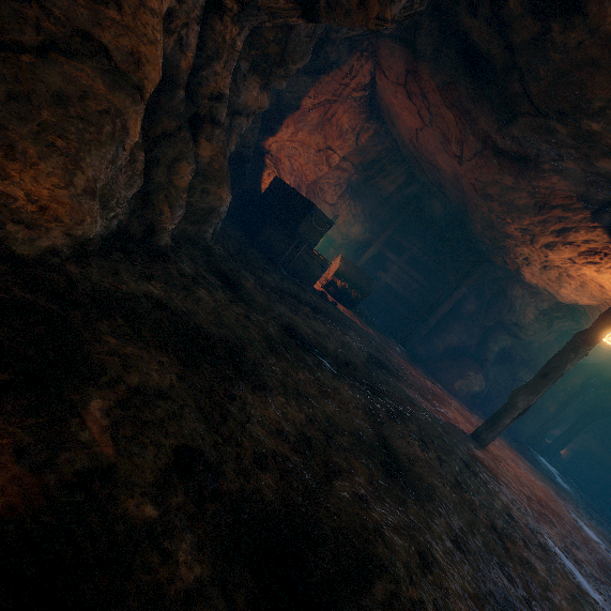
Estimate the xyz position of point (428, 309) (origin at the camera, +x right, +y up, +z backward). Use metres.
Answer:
(4.73, -0.17, -13.27)

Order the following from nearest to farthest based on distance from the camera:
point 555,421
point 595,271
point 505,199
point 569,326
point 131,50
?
1. point 131,50
2. point 505,199
3. point 595,271
4. point 569,326
5. point 555,421

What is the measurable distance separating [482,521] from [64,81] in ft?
16.7

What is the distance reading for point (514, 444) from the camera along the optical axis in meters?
12.3

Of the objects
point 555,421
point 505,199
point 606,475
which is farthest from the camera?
point 606,475

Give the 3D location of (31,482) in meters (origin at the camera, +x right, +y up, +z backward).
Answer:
(-0.87, -0.56, -1.07)

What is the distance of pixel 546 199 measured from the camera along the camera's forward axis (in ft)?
22.8

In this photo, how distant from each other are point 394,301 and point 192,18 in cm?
1154

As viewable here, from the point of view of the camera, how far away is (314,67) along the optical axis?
8353mm

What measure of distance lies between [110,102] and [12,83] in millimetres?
551

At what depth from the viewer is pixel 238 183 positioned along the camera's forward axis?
31.9ft

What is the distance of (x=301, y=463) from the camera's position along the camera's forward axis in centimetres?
231

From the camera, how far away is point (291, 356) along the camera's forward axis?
12.6 feet

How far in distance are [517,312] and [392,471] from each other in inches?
476

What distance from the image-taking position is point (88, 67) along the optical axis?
2.17 m

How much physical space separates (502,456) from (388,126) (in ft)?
32.6

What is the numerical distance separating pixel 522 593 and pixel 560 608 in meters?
0.77

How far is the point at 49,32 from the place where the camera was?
2.04 meters

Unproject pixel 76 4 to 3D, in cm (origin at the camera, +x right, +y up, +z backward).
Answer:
(-143, 187, -212)

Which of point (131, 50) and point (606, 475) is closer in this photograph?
point (131, 50)

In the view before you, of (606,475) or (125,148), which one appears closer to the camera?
(125,148)

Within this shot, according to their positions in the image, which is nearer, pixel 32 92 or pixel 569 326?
pixel 32 92

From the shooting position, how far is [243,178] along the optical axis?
9720mm
